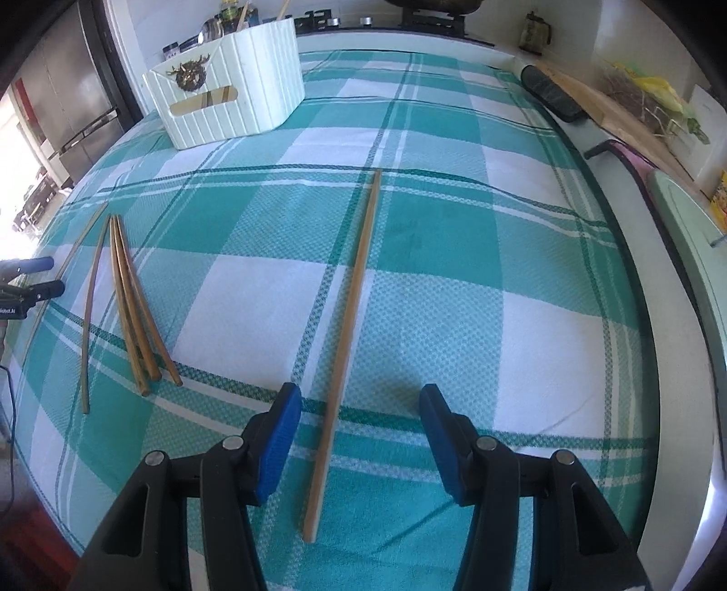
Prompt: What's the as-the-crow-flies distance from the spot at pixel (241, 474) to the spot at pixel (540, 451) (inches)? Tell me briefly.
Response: Around 5.2 in.

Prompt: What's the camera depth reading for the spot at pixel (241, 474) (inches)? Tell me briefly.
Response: Roughly 2.6 in from the viewpoint.

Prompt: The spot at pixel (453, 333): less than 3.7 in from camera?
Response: no

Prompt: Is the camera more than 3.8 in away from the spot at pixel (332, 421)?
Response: yes

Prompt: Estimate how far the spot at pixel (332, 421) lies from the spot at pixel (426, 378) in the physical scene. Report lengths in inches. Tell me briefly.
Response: Around 1.9 in.

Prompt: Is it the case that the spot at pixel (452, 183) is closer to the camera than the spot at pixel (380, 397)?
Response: no

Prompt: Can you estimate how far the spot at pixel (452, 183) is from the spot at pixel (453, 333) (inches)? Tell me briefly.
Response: Estimated: 4.9 in.

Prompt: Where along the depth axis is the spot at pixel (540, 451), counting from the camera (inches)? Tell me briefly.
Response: It's roughly 4.2 in from the lens.

